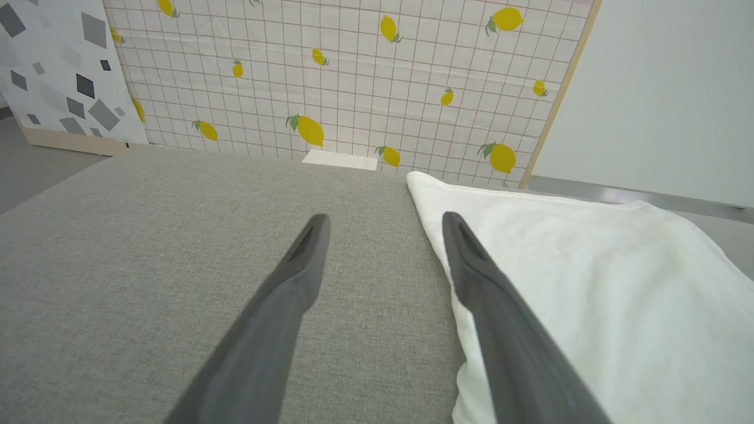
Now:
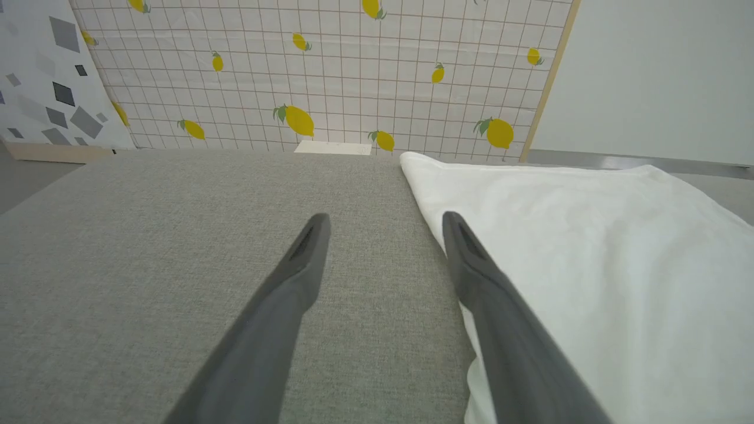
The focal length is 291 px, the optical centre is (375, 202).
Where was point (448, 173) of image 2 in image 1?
[451, 194]
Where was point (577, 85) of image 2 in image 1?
[580, 117]
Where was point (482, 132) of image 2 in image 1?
[485, 155]
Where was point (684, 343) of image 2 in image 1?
[655, 365]
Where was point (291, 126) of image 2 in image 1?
[302, 135]
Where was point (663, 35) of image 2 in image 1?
[665, 76]
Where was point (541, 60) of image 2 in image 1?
[546, 92]
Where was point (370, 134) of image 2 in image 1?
[377, 149]
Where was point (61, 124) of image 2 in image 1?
[79, 114]
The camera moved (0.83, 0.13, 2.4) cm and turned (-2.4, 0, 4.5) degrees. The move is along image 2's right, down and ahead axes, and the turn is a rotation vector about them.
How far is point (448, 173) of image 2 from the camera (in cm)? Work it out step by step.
Same point in image 1: (451, 194)
Lens distortion: small
With the camera's turn undone = (451, 194) rotated by (2.4, 0, -4.5) degrees = (450, 176)
Shift in y = 176 - 173 = 3 px, too small to triangulate
Depth by eye ~ 32.9 cm
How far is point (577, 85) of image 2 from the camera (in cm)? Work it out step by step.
Same point in image 1: (580, 117)
Lens distortion: small
With the camera's turn undone = (580, 117) rotated by (2.4, 0, -4.5) degrees = (575, 87)
Shift in x = 575 - 577 = -2 px, too small to triangulate
Depth by eye ~ 91.1 cm
